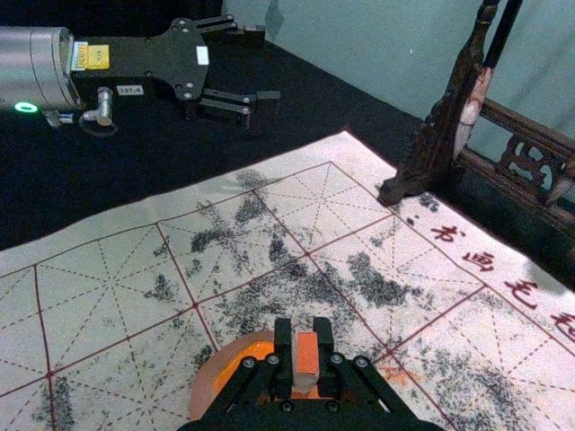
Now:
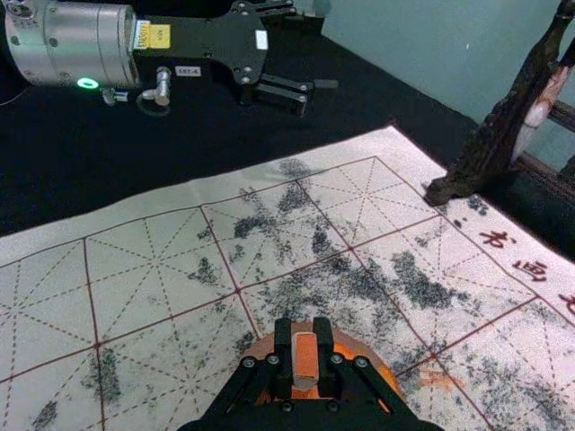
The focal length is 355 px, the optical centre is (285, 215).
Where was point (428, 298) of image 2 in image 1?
[383, 296]
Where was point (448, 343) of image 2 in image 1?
[403, 338]
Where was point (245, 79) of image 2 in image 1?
[187, 95]
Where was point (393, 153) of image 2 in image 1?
[347, 158]
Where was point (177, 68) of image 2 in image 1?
[118, 88]
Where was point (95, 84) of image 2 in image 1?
[34, 108]
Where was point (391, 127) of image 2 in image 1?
[344, 131]
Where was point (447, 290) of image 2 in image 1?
[402, 287]
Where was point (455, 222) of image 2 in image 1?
[407, 220]
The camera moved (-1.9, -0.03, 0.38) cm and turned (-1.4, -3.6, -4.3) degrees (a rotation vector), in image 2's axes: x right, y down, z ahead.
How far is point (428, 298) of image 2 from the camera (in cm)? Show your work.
Match in image 1: (383, 296)
Lens distortion: small
Corrected for the turn = (383, 296) rotated by (1.4, 3.6, 4.3) degrees = (401, 296)
Parallax in x = 401 - 428 = -27 px
Pixels from centre = 401 - 285 = 116 px
Depth = (focal length * move right - pixels from centre * move ahead) / parallax = (355 * (-1.9) - 116 * 0.38) / (-27) = (-674.5 - 44.08) / (-27) = -718.58 / (-27) = 26.6 cm
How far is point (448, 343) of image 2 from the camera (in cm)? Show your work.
Match in image 1: (403, 338)
Lens distortion: small
Corrected for the turn = (403, 338) rotated by (1.4, 3.6, 4.3) degrees = (418, 340)
Parallax in x = 418 - 448 = -30 px
Pixels from centre = 418 - 285 = 133 px
Depth = (focal length * move right - pixels from centre * move ahead) / parallax = (355 * (-1.9) - 133 * 0.38) / (-30) = (-674.5 - 50.54) / (-30) = -725.04 / (-30) = 24.2 cm
